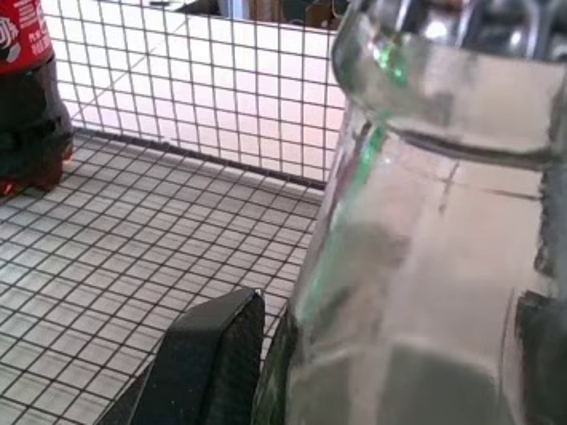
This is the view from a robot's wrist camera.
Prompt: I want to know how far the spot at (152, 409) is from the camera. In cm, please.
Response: 6.8 cm

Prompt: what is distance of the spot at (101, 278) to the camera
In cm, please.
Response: 28.1 cm

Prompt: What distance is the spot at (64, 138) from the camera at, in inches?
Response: 13.7 in

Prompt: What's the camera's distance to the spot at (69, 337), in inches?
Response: 9.8 in

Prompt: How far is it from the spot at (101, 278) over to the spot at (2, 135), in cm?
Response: 9.5 cm

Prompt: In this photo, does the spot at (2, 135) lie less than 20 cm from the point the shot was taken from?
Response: No

